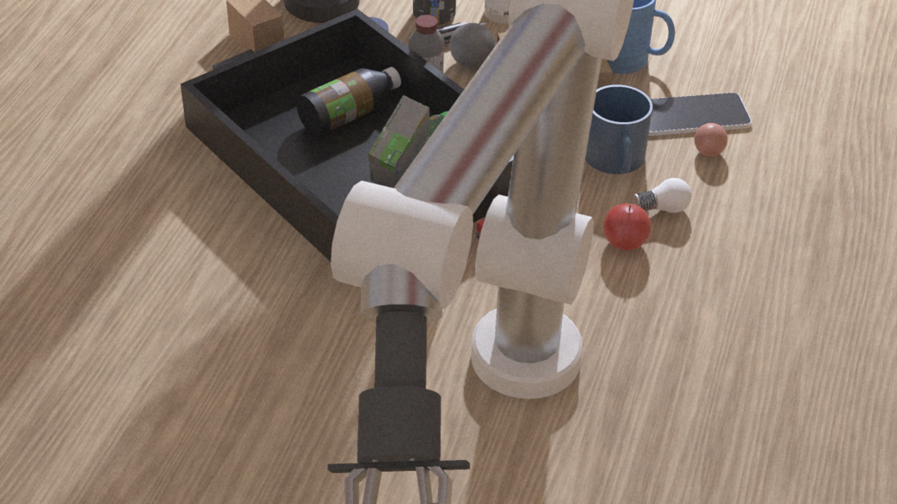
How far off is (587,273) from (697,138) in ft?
0.95

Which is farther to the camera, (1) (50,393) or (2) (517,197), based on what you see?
(1) (50,393)

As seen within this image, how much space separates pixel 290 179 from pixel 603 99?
1.489 ft

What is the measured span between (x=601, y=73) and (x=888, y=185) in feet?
1.39

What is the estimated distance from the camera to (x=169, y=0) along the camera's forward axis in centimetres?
231.6

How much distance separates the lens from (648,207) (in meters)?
1.95

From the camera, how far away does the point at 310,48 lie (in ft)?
7.03

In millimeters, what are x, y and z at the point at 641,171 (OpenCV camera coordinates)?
(263, -110, 2039)

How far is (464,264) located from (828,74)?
0.98 meters

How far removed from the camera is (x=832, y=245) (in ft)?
6.36

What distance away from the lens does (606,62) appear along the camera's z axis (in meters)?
2.14

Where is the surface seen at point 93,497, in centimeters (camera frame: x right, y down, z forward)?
(-38.4, 26.6, 161.7)

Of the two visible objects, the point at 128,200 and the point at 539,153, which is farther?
the point at 128,200

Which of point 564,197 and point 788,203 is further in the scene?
point 788,203

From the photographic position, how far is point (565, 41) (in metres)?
1.47

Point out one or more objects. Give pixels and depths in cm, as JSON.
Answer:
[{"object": "ball", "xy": [471, 45], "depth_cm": 215.5}]

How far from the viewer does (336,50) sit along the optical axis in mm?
2180

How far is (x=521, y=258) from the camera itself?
161.0cm
